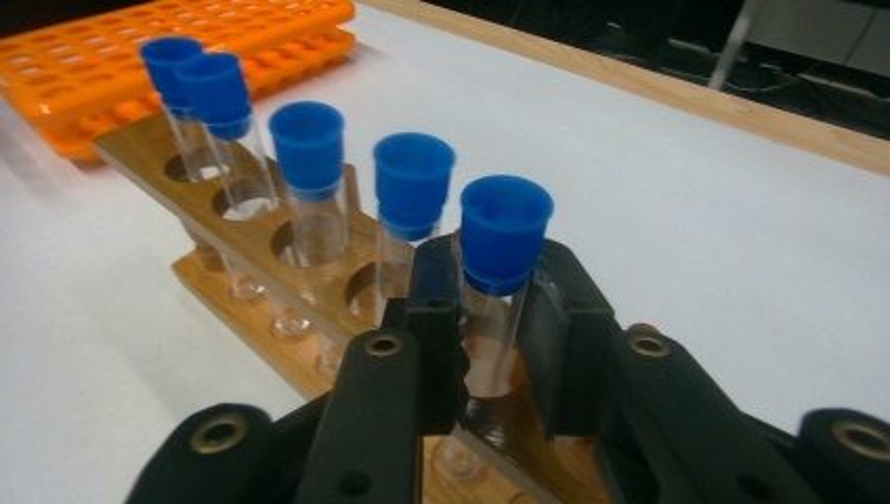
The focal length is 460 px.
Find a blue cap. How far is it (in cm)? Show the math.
Pixel: (504, 202)
Edges: (502, 295), (509, 178)
Size in pixels = √((509 − 502)² + (295 − 178)²) = 117 px
True size ≈ 2.0 cm
Depth = focal length × true size / size in pixels = 460 × 2.0 / 117 = 7.9 cm
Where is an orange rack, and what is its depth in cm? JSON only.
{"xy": [76, 85], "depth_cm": 27.5}
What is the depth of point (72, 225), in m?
0.259
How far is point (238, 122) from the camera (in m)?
0.126
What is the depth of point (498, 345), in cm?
8.3
